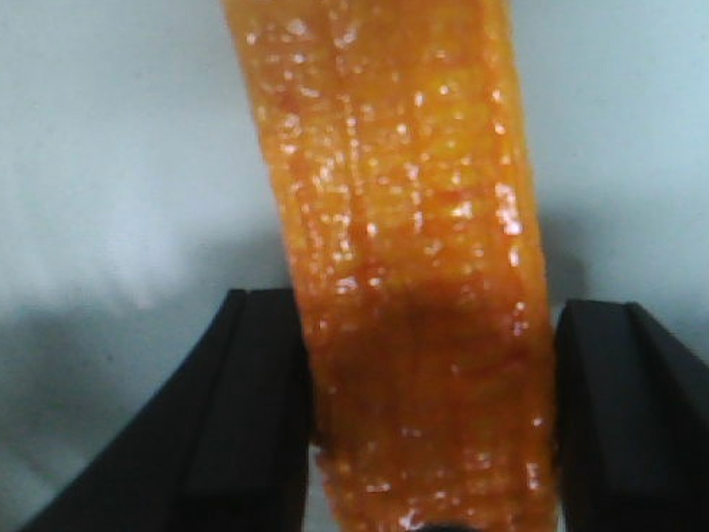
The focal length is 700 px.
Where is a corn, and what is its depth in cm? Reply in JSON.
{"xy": [382, 136], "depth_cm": 9.4}
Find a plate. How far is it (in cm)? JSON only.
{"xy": [696, 93], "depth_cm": 14.0}
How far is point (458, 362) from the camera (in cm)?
9.9
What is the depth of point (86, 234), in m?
0.124
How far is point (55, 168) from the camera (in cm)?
12.2
